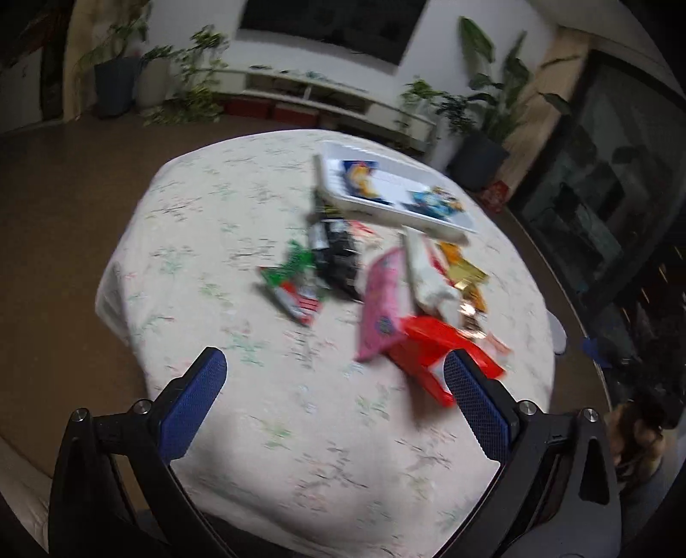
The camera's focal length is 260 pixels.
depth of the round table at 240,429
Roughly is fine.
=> Estimated at 18 centimeters.
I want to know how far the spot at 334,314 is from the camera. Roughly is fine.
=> About 28 centimeters from the camera.
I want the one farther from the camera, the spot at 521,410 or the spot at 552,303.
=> Probably the spot at 552,303.
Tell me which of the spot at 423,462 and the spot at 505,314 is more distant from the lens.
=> the spot at 505,314
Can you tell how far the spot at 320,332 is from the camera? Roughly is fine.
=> Its depth is about 26 centimeters.
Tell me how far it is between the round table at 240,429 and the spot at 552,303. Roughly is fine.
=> It's about 226 centimeters.
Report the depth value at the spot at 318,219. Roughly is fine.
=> It's roughly 37 centimeters from the lens.
